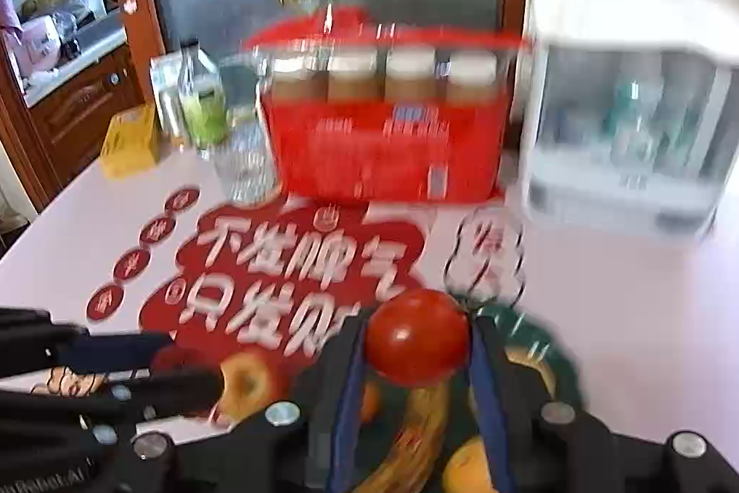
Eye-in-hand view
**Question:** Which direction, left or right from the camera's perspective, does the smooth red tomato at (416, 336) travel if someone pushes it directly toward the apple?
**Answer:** left

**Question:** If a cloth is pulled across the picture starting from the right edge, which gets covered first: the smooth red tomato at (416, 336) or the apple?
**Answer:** the smooth red tomato

